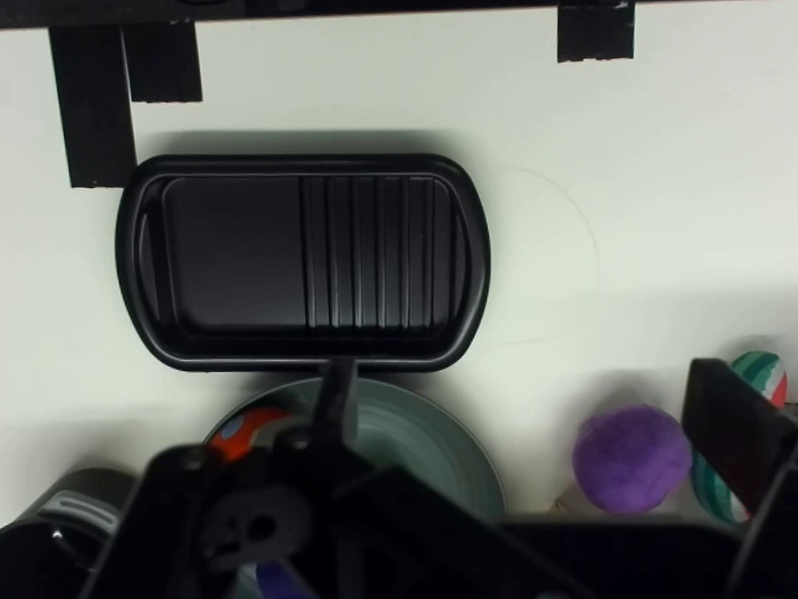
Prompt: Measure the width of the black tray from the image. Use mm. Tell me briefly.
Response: Looks like 150mm.

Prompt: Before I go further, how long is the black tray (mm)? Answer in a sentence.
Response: I'd guess 255mm.

